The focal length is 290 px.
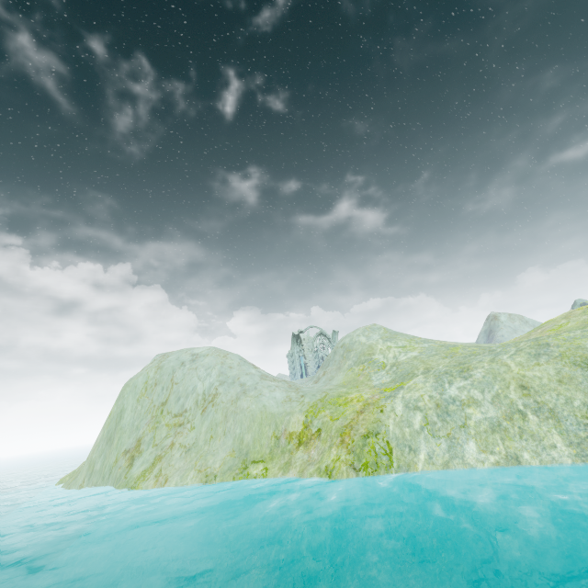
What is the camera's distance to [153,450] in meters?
16.6

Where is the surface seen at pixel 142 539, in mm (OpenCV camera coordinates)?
(-5771, 9385, 11227)

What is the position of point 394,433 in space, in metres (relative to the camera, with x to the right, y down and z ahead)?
(3.87, 5.36, 11.32)

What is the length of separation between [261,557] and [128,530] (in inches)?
254

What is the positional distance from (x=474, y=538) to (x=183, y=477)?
12.1 metres

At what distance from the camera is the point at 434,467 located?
9.87 m

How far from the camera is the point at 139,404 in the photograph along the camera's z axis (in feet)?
65.4

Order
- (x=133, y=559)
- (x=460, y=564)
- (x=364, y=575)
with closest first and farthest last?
(x=460, y=564), (x=364, y=575), (x=133, y=559)

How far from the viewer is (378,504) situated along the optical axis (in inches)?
375

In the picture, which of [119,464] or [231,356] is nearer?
[119,464]

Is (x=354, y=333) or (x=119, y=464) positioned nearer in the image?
(x=119, y=464)

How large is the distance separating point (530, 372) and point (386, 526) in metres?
7.61

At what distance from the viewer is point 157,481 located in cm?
1452

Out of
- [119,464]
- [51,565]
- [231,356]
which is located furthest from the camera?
[231,356]

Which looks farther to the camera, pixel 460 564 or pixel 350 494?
pixel 350 494

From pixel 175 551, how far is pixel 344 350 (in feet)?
47.2

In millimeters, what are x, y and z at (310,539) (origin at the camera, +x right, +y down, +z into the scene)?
(510, 7798, 9328)

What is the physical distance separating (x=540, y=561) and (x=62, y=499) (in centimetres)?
2311

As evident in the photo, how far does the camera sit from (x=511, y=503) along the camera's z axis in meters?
8.23

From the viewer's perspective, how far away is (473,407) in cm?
1095

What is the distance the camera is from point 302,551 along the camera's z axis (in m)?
9.14

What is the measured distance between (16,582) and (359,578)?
1446cm

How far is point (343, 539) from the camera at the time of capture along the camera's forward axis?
29.6 feet
